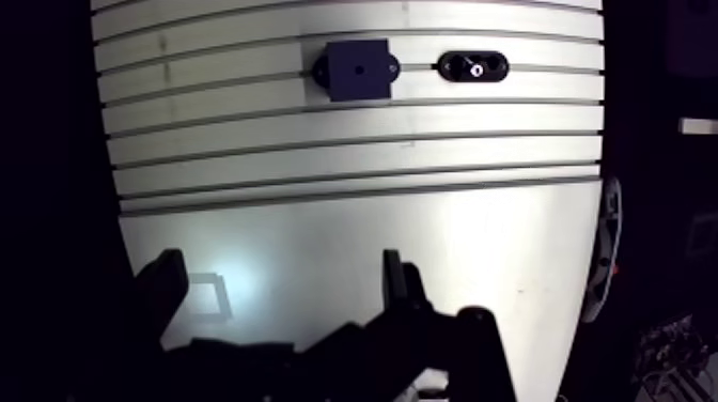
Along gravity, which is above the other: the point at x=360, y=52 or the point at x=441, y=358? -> The point at x=441, y=358.
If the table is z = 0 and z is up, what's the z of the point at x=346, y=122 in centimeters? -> Approximately 0.0 cm.
